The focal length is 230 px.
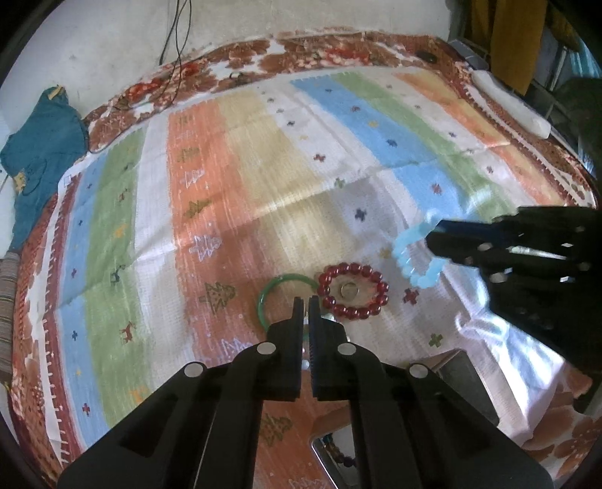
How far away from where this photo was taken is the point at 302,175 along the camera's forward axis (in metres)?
0.310

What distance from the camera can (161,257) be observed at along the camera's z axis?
0.254 metres

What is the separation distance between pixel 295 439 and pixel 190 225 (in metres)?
0.280

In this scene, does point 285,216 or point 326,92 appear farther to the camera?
point 326,92

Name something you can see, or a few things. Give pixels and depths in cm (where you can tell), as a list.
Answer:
- green bangle [269,287]
- mirrored jewelry box [469,383]: 13.2 cm
- dark red bead bracelet [353,285]

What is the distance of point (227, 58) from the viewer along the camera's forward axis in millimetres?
534

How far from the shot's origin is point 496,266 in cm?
8.3

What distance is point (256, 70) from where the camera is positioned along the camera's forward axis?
20.31 inches

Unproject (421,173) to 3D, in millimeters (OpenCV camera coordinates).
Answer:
(182, -116, 316)

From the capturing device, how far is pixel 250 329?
219mm

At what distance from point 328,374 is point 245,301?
0.585 feet

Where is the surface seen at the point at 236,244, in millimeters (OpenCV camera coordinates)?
(-81, -4, 265)

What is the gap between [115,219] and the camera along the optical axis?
28.6 cm

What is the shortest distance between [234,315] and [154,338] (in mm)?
104

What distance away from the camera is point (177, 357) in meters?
0.197

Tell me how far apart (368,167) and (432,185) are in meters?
0.105

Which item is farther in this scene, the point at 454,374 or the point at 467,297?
the point at 467,297

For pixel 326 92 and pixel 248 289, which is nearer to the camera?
pixel 248 289
